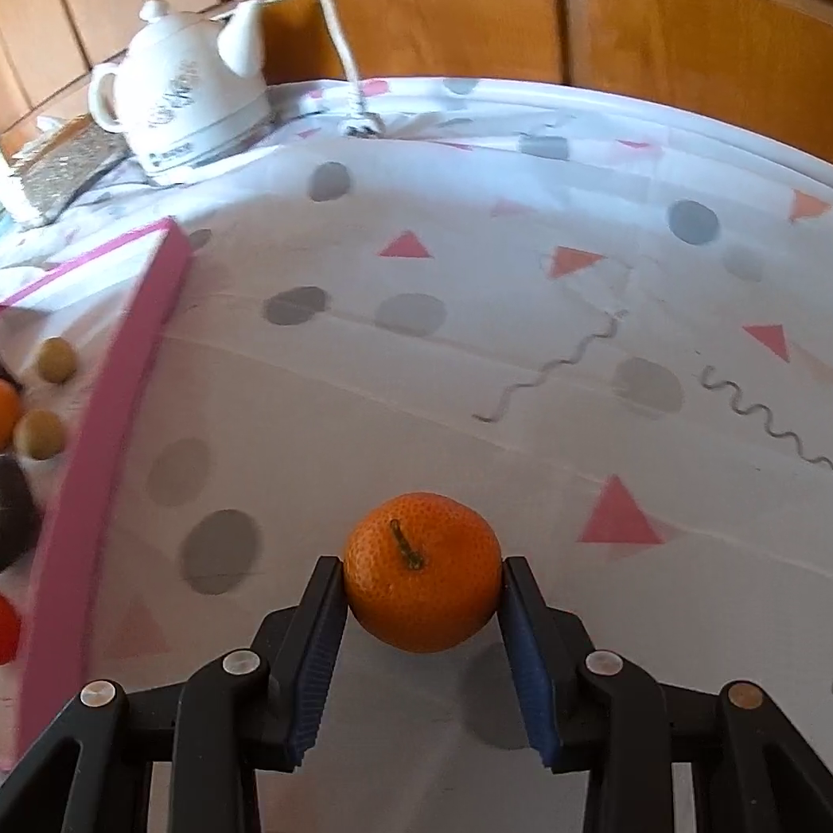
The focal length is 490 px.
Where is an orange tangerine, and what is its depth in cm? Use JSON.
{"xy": [422, 572], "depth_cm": 10.4}
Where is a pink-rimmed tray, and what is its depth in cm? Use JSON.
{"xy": [106, 457], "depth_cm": 16.8}
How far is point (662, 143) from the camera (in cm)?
26.3
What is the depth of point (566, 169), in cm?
24.4
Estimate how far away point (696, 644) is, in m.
0.117
